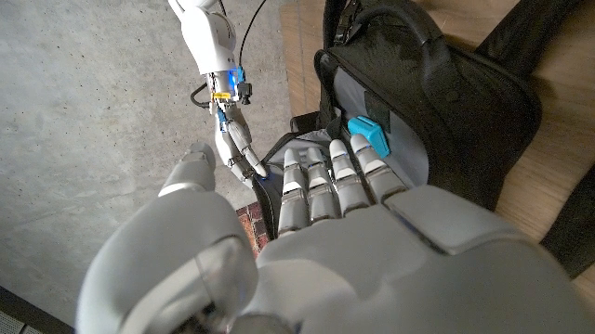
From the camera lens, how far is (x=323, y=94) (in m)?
0.438

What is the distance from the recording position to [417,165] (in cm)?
26.1

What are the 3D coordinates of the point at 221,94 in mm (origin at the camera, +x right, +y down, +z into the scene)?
(-137, -139, 399)

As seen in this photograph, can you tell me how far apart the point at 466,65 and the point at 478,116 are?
2.00 inches

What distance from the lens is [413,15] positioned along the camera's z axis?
0.193 meters

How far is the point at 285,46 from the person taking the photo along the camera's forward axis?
87.9 cm

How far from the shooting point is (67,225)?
0.963 meters

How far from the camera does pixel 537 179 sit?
0.210m

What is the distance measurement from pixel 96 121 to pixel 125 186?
11.59 inches

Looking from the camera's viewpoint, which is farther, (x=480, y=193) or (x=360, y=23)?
(x=360, y=23)

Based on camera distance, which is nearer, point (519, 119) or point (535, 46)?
point (535, 46)

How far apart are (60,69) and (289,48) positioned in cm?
79.7

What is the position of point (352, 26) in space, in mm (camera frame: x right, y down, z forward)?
(79, -177, 272)

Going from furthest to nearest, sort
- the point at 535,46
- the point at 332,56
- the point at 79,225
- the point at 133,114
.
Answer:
the point at 79,225 > the point at 133,114 > the point at 332,56 > the point at 535,46

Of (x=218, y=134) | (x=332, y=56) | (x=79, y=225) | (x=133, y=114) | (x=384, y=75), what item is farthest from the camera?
(x=79, y=225)

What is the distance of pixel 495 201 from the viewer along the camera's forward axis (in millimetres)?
216

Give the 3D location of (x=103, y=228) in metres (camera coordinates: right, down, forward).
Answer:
(-0.938, 0.257, 1.026)

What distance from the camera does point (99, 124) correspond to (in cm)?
81.6

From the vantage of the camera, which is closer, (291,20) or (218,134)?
(218,134)

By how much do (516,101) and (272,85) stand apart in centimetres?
91.6

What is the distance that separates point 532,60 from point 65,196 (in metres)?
1.403

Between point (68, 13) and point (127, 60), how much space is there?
16.7cm

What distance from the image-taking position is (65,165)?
2.771 feet
